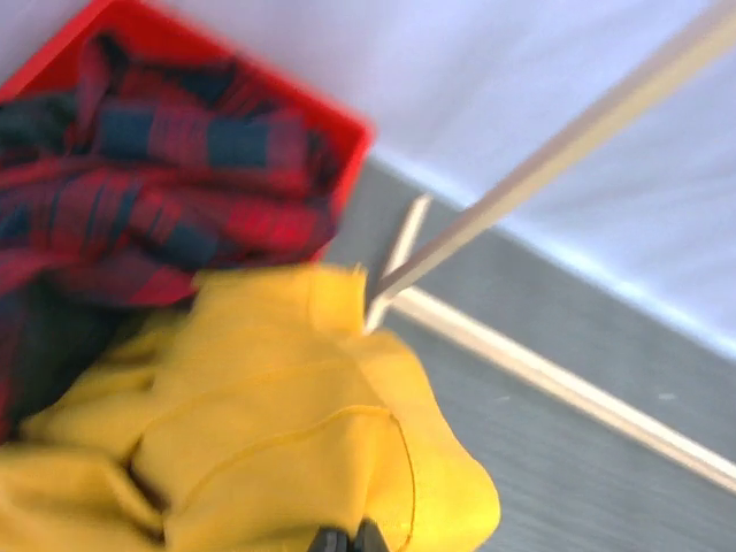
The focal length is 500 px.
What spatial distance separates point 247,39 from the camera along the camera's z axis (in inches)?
18.01

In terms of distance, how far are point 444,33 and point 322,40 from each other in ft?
0.36

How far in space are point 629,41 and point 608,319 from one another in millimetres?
309

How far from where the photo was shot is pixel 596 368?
0.54m

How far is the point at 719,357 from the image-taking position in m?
0.62

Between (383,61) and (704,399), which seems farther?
(704,399)

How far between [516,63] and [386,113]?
0.438 ft

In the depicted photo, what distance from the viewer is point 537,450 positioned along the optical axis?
473 millimetres

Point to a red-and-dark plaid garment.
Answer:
[64, 196]

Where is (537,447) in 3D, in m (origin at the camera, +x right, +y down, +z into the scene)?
(0.161, 0.164, 0.474)

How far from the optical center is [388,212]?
1.686 feet

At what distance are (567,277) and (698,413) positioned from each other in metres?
0.24

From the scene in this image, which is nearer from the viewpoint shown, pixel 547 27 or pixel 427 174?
pixel 547 27

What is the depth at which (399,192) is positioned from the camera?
522mm

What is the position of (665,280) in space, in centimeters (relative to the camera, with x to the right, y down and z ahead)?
(36.0, 0.5, 60.7)

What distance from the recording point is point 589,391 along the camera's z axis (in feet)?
1.63

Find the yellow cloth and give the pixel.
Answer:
(283, 437)

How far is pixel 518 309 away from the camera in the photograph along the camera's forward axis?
20.39 inches
